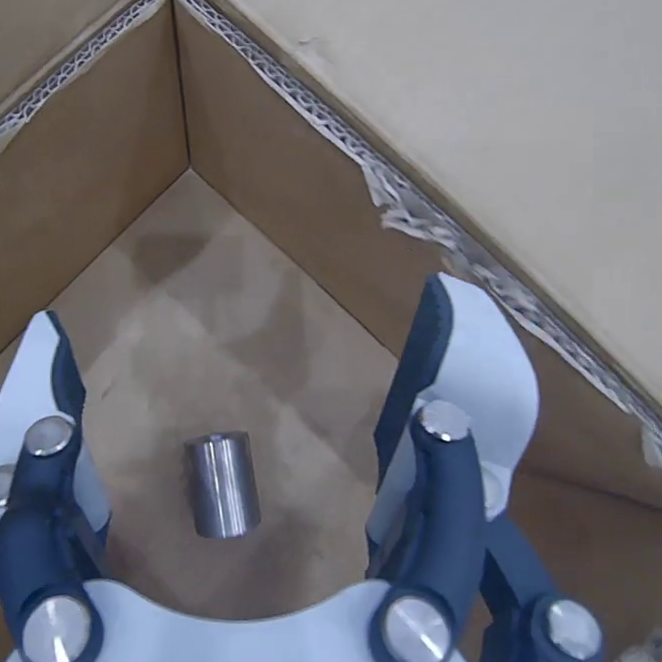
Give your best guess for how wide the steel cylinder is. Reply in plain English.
A gripper closing on the steel cylinder needs an opening of about 3.6 centimeters.
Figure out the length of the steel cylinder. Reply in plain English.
The length of the steel cylinder is about 5.3 centimeters.
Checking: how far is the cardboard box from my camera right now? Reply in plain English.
The distance from the camera to the cardboard box is 24.4 centimeters.
